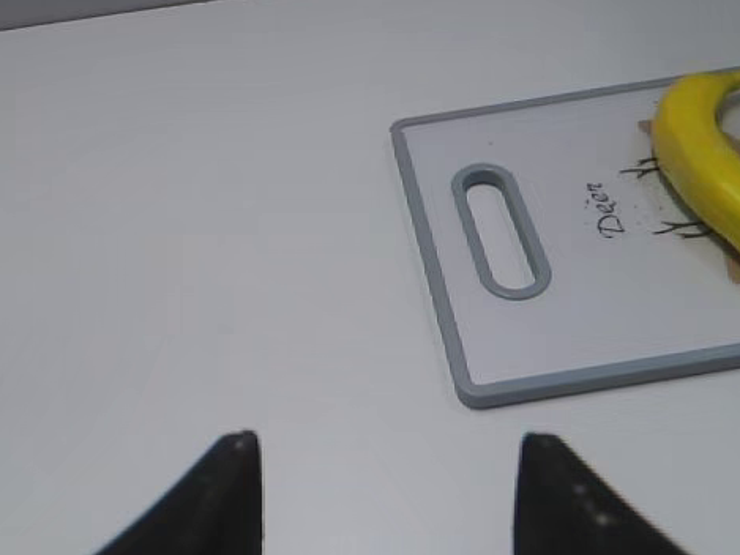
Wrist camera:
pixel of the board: column 497, row 388
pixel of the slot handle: column 500, row 230
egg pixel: Not in the image.
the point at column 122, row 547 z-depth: 8 cm.
